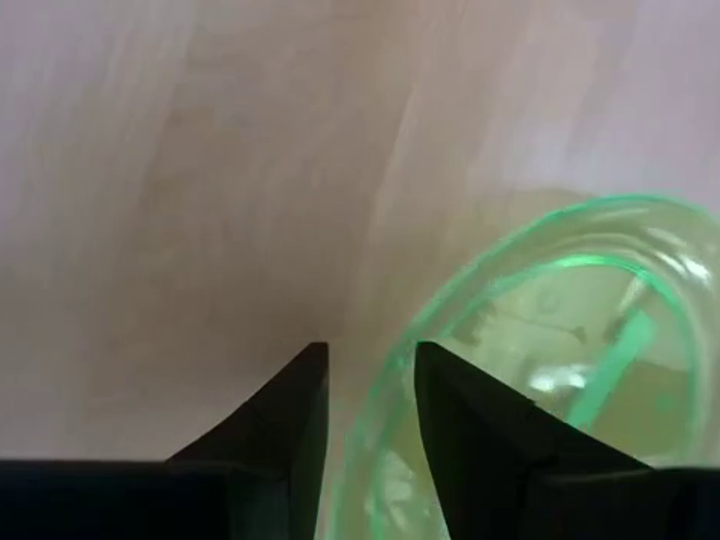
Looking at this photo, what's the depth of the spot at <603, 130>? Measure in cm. About 16.6cm
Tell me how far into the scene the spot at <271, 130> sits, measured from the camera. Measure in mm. About 118mm
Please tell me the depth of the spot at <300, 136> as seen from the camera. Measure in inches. About 4.8in
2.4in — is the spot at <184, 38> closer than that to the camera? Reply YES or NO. NO
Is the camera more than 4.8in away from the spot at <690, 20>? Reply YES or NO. YES
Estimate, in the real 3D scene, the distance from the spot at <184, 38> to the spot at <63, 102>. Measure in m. About 0.029m
